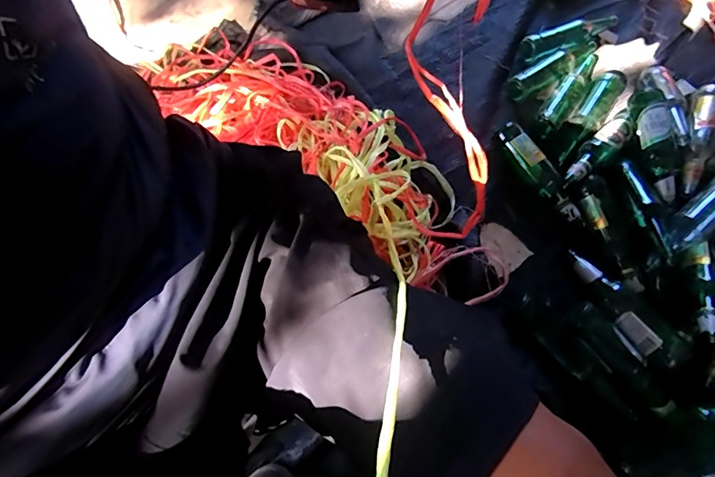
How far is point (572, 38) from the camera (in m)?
1.032
